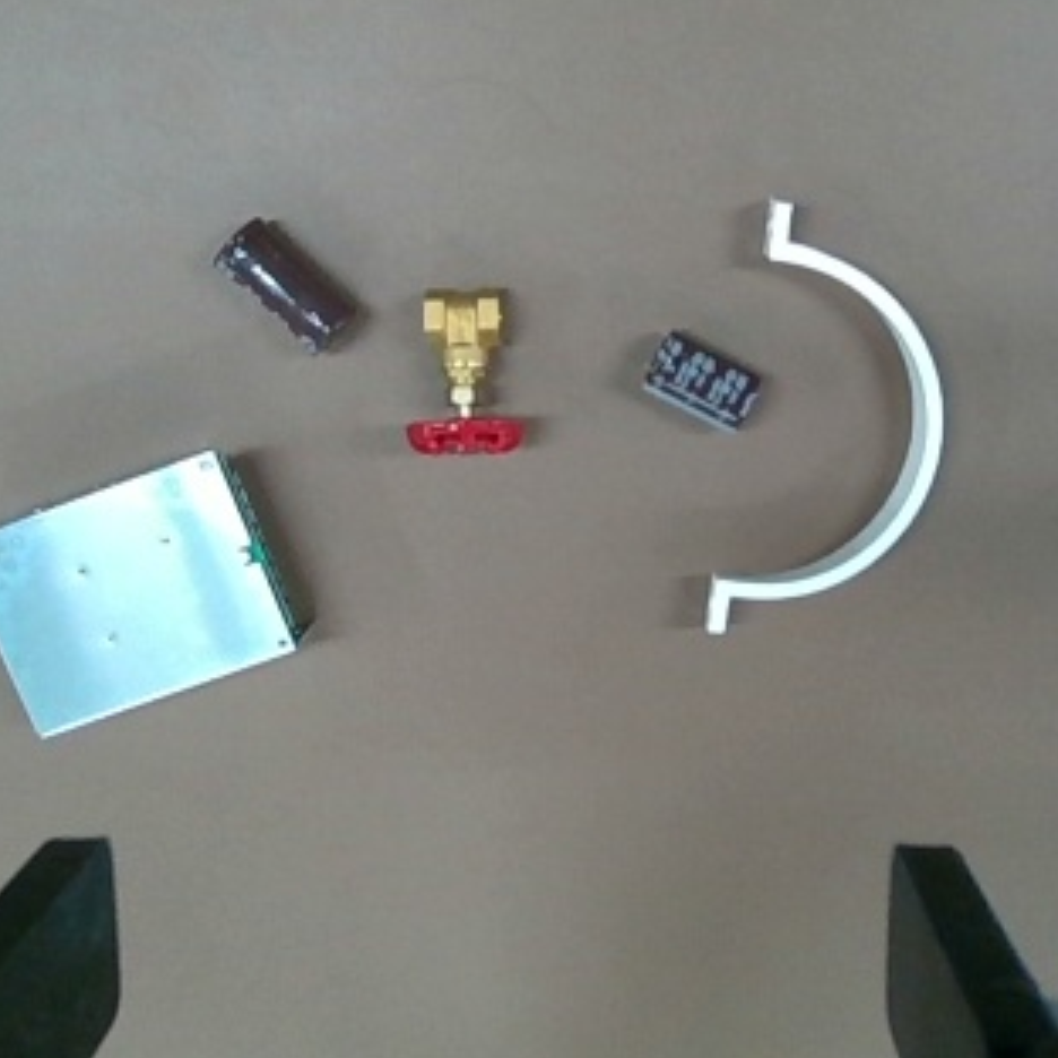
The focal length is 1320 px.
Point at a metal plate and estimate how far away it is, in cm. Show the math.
Pixel: (123, 595)
Endpoints: (93, 492), (166, 693)
Apparent span = sqrt((166 - 93)**2 + (693 - 492)**2) = 214 px
True span ~ 9.7 cm
Depth = focal length * true span / apparent span = 1320 * 9.7 / 214 = 59.8 cm
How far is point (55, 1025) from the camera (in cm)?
13.6
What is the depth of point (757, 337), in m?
0.607
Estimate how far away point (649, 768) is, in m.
0.643
